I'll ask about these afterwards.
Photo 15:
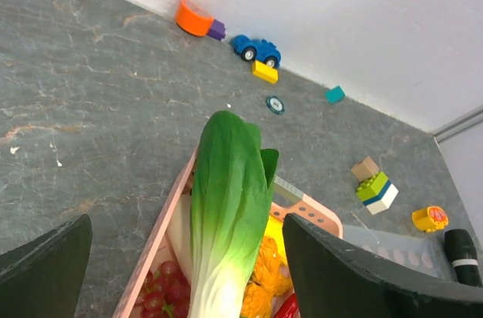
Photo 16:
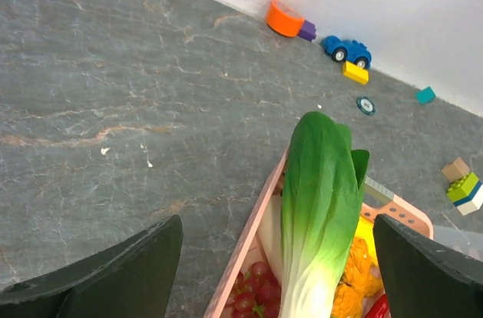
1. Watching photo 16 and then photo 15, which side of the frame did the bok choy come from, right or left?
Right.
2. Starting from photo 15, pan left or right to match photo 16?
Left.
